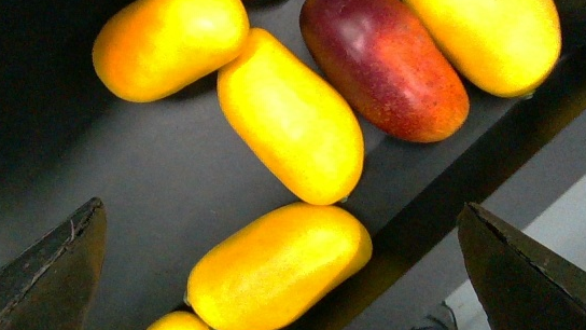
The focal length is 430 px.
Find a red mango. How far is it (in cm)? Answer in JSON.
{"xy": [384, 59], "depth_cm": 22.9}
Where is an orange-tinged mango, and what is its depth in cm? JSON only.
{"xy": [171, 38], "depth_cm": 22.7}
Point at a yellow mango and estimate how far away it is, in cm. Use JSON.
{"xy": [279, 280], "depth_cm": 24.4}
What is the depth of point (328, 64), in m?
0.248
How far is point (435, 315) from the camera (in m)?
0.279
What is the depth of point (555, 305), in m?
0.073
